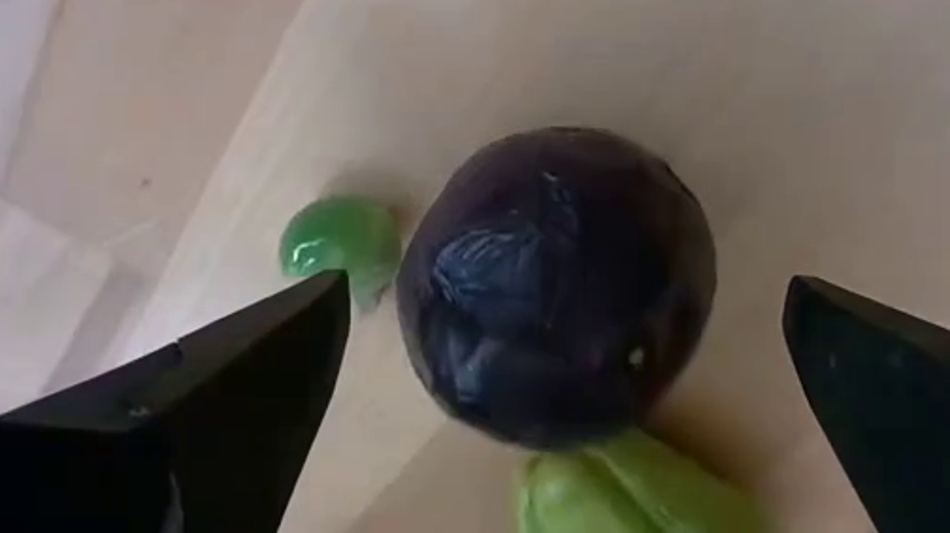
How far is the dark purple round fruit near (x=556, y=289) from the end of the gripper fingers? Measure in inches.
0.3 inches
